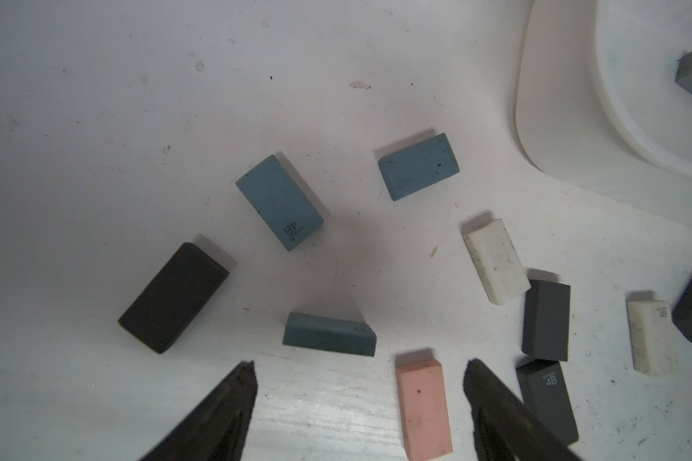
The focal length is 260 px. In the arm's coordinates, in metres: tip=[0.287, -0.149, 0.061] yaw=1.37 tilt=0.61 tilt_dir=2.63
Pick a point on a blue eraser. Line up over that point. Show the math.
Blue eraser: at (328, 334)
Going straight down, the gripper lands at: (344, 346)
Gap right in the image ≈ -0.008 m
Gap up in the image ≈ 0.005 m
Image right, in the arm's axes = (cos(yaw), sin(yaw)) = (cos(1.37), sin(1.37)) = (0.199, 0.980)
Image up, in the arm's axes = (-sin(yaw), cos(yaw)) = (-0.980, 0.199)
Move = gap right · image right + gap up · image up = -0.008 · (0.199, 0.980) + 0.005 · (-0.980, 0.199) = (-0.006, -0.007) m
Target = tip + move = (0.287, -0.149) + (-0.006, -0.007) = (0.281, -0.156) m
Distance to move = √((-0.006)² + (-0.007)²) = 0.009 m
Lined up to begin with (within 0.02 m)? 0.009 < 0.02, so yes
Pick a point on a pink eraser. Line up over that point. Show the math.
Pink eraser: at (424, 407)
Going straight down, the gripper lands at: (344, 346)
Gap right in the image ≈ 0.045 m
Gap up in the image ≈ -0.038 m
Image right, in the arm's axes = (cos(yaw), sin(yaw)) = (cos(1.37), sin(1.37)) = (0.199, 0.980)
Image up, in the arm's axes = (-sin(yaw), cos(yaw)) = (-0.980, 0.199)
Move = gap right · image right + gap up · image up = 0.045 · (0.199, 0.980) + (-0.038) · (-0.980, 0.199) = (0.046, 0.037) m
Target = tip + move = (0.287, -0.149) + (0.046, 0.037) = (0.333, -0.112) m
Distance to move = √(0.046² + 0.037²) = 0.059 m
Lined up to begin with (within 0.02 m)? 0.059 ≥ 0.02, so no
